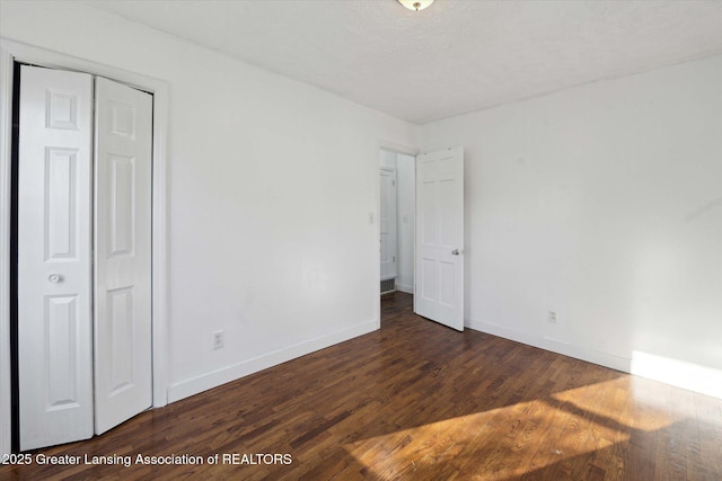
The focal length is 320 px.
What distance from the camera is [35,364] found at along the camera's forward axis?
1.82 metres

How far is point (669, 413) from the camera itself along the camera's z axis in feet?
7.36

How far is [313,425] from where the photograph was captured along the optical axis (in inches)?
82.2

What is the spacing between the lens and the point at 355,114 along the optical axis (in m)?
3.60

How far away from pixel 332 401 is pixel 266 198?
1756 millimetres

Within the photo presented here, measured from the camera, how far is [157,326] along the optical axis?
7.43ft

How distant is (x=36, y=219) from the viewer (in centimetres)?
181

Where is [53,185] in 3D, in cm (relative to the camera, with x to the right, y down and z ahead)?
(-177, -32, 184)

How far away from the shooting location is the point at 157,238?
2250mm

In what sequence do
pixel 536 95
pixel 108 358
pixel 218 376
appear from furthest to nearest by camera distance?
pixel 536 95
pixel 218 376
pixel 108 358

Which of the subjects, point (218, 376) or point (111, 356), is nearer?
point (111, 356)

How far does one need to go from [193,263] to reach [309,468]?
162 centimetres

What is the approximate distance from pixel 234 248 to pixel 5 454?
1.67 metres

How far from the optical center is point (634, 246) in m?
2.84

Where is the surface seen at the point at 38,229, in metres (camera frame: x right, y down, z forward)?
(-1.82, -0.06, 1.81)

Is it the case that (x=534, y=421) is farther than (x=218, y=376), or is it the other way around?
(x=218, y=376)

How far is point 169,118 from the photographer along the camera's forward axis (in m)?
2.30

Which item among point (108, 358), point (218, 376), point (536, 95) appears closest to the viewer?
point (108, 358)

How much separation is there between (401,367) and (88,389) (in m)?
2.24

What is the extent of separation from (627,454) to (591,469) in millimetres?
314

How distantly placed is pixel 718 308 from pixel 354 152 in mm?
3411

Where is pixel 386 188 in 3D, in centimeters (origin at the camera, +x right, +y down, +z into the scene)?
(47, -96, 592)

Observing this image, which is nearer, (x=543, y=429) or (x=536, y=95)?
(x=543, y=429)
